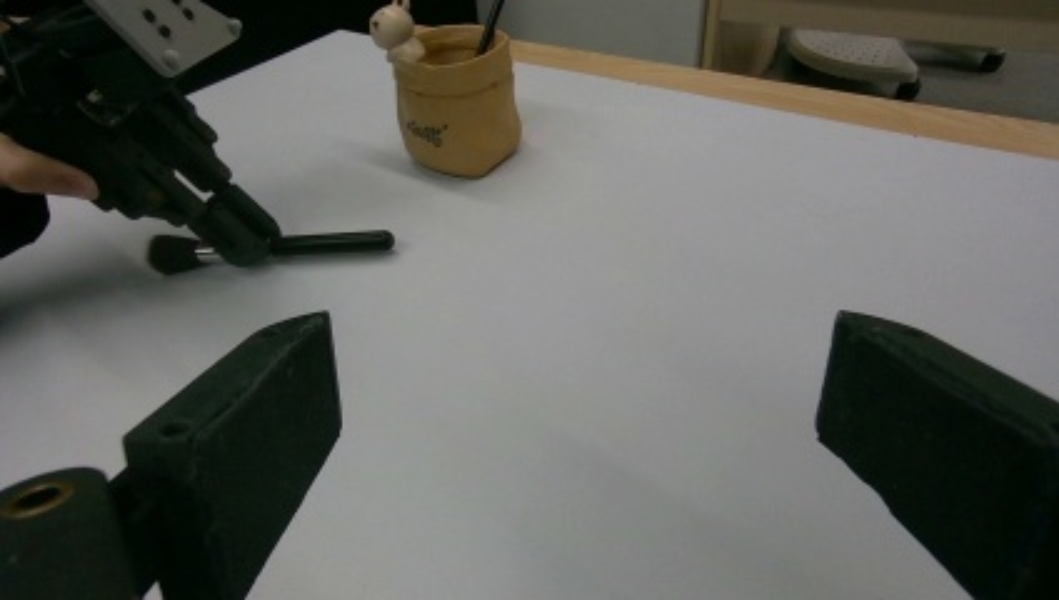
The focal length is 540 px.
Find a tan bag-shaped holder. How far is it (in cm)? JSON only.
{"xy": [458, 113], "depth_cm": 33.6}
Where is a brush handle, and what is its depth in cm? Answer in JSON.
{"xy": [363, 241], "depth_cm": 31.1}
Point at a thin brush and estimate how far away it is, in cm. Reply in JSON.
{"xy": [483, 41], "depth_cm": 34.7}
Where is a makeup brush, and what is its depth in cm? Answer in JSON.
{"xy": [178, 256], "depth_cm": 31.6}
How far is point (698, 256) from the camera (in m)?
0.287
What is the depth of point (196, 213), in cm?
28.3
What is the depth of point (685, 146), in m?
0.370
